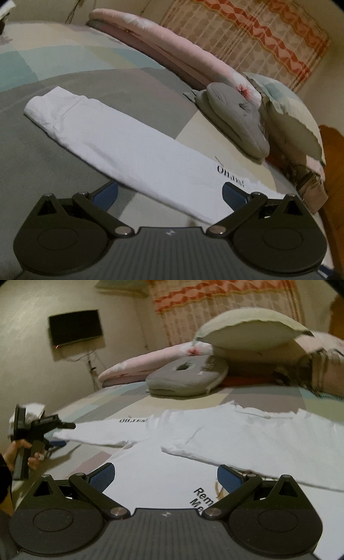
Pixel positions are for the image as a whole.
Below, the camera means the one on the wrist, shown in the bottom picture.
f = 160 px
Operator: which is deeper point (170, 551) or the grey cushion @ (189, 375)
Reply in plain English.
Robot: Between point (170, 551) and the grey cushion @ (189, 375), the one lying at greater depth is the grey cushion @ (189, 375).
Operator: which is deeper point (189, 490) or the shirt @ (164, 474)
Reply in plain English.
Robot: Between point (189, 490) and the shirt @ (164, 474), the one lying at greater depth is the shirt @ (164, 474).
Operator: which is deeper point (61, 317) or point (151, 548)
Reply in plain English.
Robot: Between point (61, 317) and point (151, 548), the one lying at greater depth is point (61, 317).
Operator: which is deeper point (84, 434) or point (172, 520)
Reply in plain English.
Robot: Between point (84, 434) and point (172, 520), the one lying at greater depth is point (84, 434).
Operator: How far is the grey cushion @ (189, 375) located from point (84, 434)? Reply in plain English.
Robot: As the crow flies, the grey cushion @ (189, 375) to point (84, 434) is 0.409 m.
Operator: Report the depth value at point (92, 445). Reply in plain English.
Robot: Point (92, 445) is at a depth of 0.377 m.
